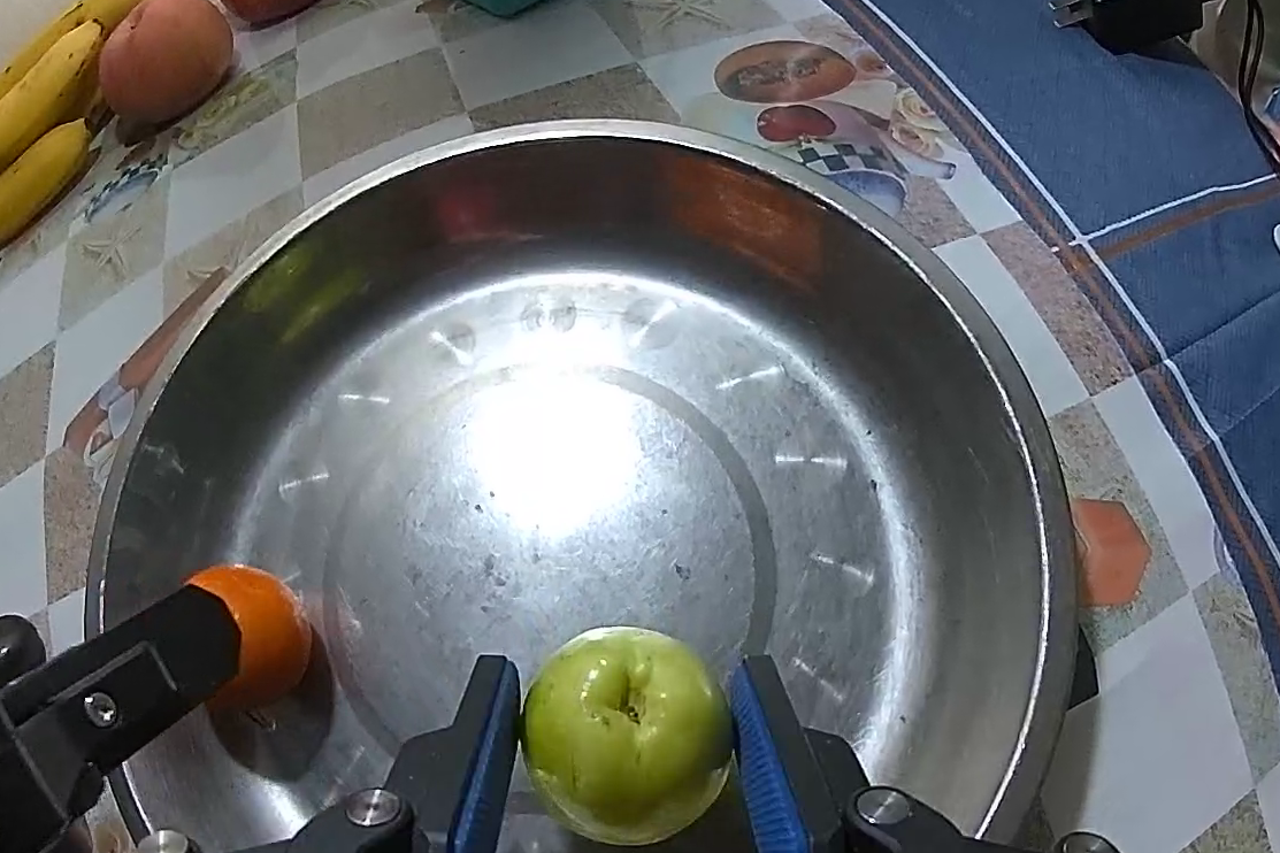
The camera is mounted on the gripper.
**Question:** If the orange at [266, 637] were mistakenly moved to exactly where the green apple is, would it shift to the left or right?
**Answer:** Right.

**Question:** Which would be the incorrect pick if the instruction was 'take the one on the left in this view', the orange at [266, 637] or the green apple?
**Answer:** The green apple.

